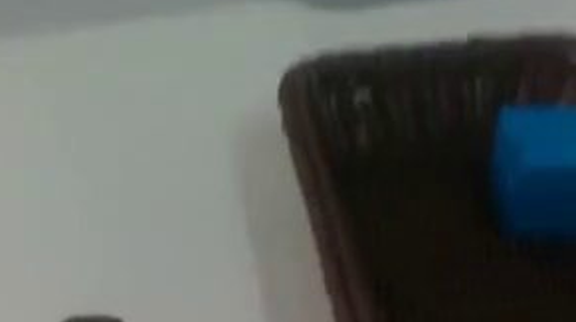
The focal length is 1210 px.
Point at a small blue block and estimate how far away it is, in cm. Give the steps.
Pixel: (553, 170)
Edge pixels: (554, 105), (554, 238)
Size in the image = 238 − 105 = 133 px
Actual size ≈ 7.0 cm
Depth = focal length × actual size ÷ size in the image = 1210 × 7.0 ÷ 133 = 63.7 cm
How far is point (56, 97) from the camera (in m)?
0.81
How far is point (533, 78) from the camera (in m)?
0.70
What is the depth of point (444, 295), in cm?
62.2
